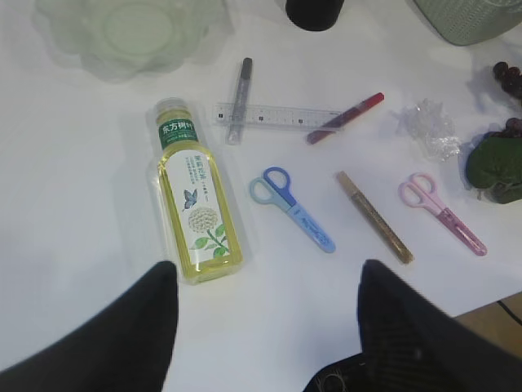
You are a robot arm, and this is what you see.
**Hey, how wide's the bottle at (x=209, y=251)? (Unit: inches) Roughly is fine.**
2 in

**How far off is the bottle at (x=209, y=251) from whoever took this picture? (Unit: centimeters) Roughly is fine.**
38 cm

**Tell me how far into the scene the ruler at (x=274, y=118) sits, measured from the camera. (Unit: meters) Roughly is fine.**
0.51 m

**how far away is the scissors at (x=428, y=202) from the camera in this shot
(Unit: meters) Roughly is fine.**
0.49 m

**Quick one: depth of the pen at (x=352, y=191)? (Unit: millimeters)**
477 mm

